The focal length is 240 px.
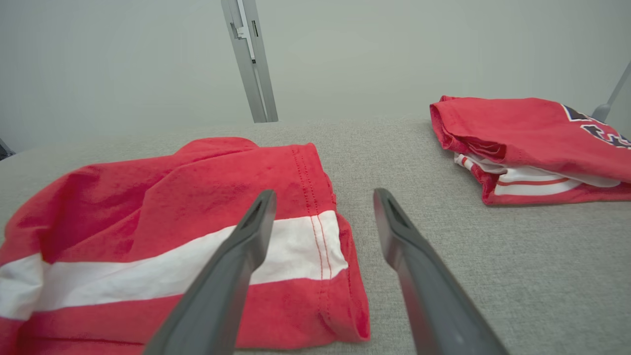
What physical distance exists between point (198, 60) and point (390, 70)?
0.517 m

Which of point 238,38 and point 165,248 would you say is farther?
point 238,38

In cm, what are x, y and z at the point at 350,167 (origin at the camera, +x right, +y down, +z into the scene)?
(4.0, -1.0, 27.3)

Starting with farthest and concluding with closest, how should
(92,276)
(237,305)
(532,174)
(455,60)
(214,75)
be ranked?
(214,75)
(455,60)
(532,174)
(92,276)
(237,305)

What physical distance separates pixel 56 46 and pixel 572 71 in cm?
141.1

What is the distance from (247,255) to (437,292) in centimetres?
5.6

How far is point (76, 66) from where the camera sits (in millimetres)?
675

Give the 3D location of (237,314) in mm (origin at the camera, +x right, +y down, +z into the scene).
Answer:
(-22, 39, 67)

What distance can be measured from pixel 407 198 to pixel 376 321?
11.4 cm

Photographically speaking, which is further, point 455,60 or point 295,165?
point 455,60

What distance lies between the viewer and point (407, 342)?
5.50 inches

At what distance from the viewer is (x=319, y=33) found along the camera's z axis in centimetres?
59.8

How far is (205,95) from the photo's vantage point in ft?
2.332

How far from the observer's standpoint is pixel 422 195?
0.744 ft

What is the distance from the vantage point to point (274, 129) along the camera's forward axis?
1.272 feet

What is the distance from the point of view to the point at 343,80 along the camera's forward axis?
661 millimetres

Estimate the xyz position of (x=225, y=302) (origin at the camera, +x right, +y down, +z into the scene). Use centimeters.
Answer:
(-2.3, 3.2, 6.1)

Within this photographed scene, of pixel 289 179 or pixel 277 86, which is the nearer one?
pixel 289 179

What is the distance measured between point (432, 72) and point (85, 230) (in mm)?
733

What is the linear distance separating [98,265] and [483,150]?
1.029ft

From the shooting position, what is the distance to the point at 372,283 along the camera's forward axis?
168 mm

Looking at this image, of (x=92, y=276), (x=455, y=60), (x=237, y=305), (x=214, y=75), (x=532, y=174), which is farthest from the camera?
(x=214, y=75)

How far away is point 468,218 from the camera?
202 millimetres
